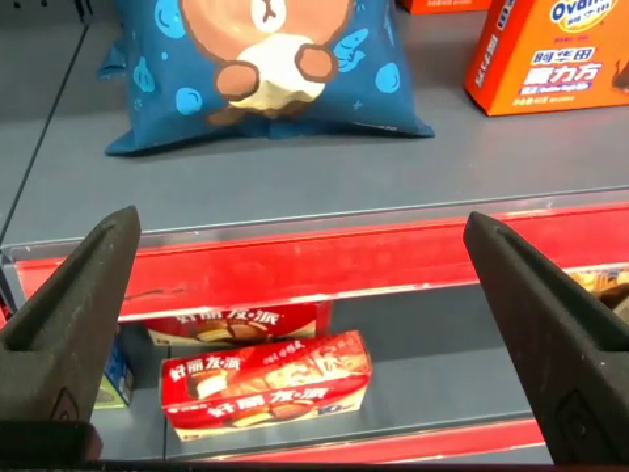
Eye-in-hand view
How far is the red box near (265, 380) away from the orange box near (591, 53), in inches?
About 15.7 inches apart.
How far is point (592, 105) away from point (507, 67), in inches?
About 3.0 inches apart.
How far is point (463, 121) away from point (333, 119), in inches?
About 3.9 inches apart.
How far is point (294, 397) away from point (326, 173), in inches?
About 12.8 inches apart.
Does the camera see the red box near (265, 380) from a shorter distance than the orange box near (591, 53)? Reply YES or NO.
NO
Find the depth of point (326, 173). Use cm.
Roughly 25.5 centimeters.
